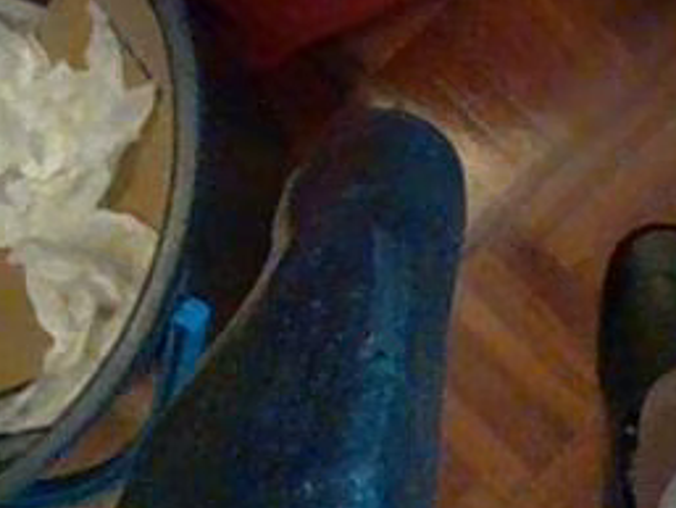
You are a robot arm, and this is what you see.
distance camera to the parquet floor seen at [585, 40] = 63 cm
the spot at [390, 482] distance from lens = 6 cm
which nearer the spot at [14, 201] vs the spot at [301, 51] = The spot at [14, 201]
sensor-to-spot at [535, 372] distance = 64 cm
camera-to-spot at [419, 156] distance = 9 cm
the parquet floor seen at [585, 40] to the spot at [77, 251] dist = 32 cm
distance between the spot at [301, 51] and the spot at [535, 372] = 25 cm
